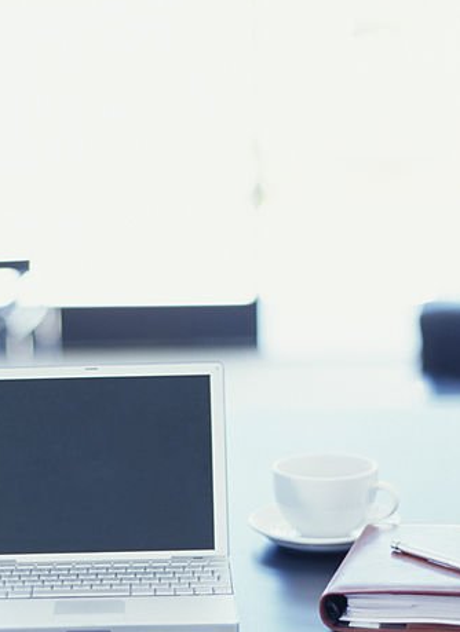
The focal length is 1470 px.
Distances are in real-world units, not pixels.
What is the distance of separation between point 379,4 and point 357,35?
15 cm

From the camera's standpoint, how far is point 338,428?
2162mm

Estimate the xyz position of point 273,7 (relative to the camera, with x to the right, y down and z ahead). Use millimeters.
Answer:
(176, -1280, 6330)

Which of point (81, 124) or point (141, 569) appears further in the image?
point (81, 124)

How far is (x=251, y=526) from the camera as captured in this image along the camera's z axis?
1.66 meters

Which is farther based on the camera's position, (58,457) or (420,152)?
(420,152)

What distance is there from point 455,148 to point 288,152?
69cm

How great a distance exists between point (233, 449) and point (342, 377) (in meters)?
3.89

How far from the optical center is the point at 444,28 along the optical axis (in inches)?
246

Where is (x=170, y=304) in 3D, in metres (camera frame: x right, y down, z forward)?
(-0.26, -0.05, 6.42)

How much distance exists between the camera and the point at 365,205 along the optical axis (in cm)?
636

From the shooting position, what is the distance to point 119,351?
6.30 m

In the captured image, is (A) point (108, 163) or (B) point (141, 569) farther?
(A) point (108, 163)

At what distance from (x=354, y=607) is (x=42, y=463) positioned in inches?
14.4

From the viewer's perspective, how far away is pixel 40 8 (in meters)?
6.41

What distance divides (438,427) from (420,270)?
4256mm

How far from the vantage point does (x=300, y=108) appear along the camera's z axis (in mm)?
6346

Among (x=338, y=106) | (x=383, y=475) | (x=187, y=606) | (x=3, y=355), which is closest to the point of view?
(x=187, y=606)

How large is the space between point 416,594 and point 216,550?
222 mm

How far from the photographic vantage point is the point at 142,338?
6.44 metres

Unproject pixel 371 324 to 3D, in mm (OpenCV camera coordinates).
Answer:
(609, 39, 6441)

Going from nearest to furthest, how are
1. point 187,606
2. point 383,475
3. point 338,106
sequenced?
point 187,606, point 383,475, point 338,106

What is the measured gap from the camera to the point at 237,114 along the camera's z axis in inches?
251
